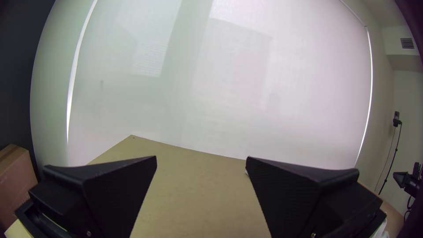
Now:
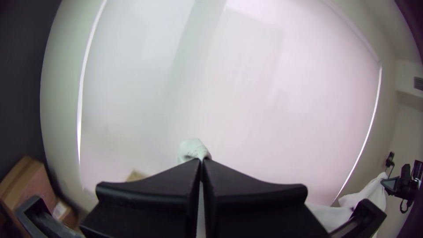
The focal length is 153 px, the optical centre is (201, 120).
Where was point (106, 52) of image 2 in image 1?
[106, 15]
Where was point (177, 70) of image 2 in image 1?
[180, 18]
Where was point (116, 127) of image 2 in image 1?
[110, 86]
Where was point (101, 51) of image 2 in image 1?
[100, 15]
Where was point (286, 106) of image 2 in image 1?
[290, 48]
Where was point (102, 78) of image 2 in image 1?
[99, 38]
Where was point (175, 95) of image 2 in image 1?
[179, 39]
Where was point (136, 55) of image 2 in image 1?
[138, 11]
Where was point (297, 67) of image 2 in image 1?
[291, 16]
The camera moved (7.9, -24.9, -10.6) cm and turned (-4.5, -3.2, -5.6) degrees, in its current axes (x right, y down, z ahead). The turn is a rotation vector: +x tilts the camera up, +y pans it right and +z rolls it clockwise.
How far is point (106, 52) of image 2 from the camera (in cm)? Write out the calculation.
Match in image 1: (106, 15)
Lens distortion: too large to triangulate
Depth ≈ 56.2 cm
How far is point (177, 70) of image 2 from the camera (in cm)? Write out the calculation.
Match in image 1: (180, 18)
Lens distortion: too large to triangulate
Depth ≈ 57.2 cm
